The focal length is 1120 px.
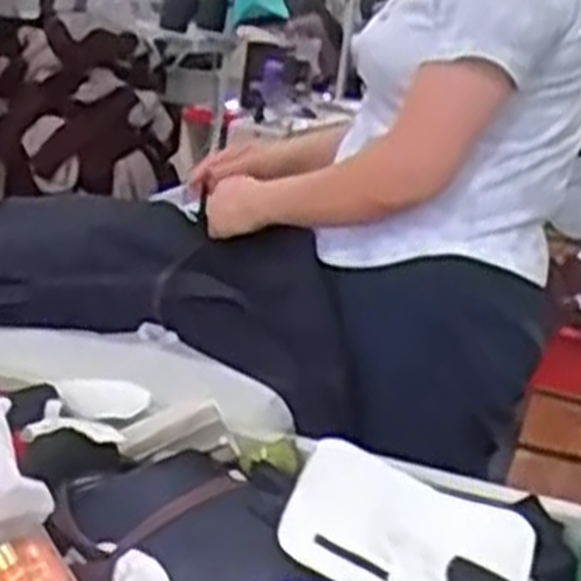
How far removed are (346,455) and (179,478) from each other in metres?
0.155

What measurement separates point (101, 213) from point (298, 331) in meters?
0.300

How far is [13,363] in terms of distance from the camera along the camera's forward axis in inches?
47.28

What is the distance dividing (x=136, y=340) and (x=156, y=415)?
0.802ft

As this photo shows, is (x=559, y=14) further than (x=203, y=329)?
No

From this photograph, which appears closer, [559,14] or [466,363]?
[559,14]

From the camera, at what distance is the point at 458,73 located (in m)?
1.167

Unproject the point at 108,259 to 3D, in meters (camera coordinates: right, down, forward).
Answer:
(-0.226, -0.039, 1.383)

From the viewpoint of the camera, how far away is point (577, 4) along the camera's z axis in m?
1.167

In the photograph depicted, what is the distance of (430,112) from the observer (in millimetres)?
1196

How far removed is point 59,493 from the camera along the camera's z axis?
35.40 inches

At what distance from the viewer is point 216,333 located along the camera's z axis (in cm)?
129.9

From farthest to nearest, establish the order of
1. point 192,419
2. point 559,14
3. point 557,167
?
point 557,167 > point 559,14 > point 192,419

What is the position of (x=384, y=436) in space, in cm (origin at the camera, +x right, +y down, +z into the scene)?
(11.2, 17.4, 134.7)

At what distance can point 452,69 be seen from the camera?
1165 millimetres

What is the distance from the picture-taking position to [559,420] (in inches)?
80.82

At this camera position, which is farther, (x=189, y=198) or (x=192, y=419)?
(x=189, y=198)

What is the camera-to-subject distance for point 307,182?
1313 mm

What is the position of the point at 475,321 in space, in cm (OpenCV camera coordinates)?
(21.8, 3.7, 135.5)

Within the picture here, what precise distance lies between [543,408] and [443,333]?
0.804m

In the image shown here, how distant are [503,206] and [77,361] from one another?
50.0 centimetres

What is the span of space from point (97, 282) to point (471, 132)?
461 mm

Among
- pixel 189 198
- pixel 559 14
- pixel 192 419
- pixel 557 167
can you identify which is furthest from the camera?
pixel 189 198
